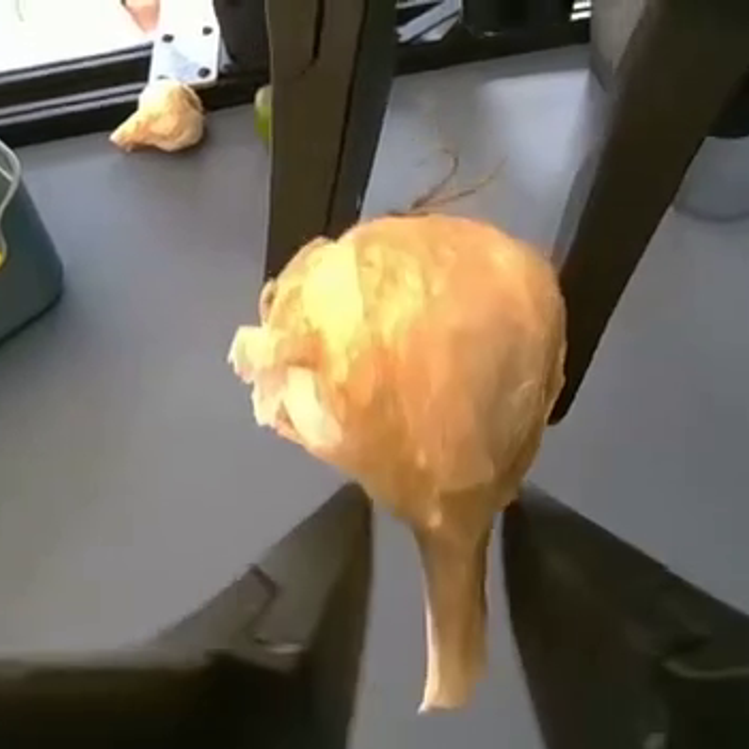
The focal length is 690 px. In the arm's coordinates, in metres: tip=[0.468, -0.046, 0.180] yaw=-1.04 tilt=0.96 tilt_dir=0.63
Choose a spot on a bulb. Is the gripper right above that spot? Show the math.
Bulb: pixel (408, 365)
Where the gripper would land: (443, 513)
Error right in the picture ≈ -0.001 m
Error up in the picture ≈ 0.000 m
Picture right, in the arm's axes = (cos(yaw), sin(yaw)) = (cos(-1.04), sin(-1.04)) = (0.506, -0.862)
Picture up, in the arm's axes = (-sin(yaw), cos(yaw)) = (0.862, 0.506)
Move = error right × picture right + error up × picture up = -0.001 × (0.506, -0.862) + 0.000 × (0.862, 0.506) = (-0.001, 0.001) m
Goal = tip + move = (0.468, -0.046) + (-0.001, 0.001) = (0.467, -0.045) m
Length of the move = √((-0.001)² + 0.001²) = 0.001 m
Lined up (within 0.02 m)? 0.001 < 0.02, so yes
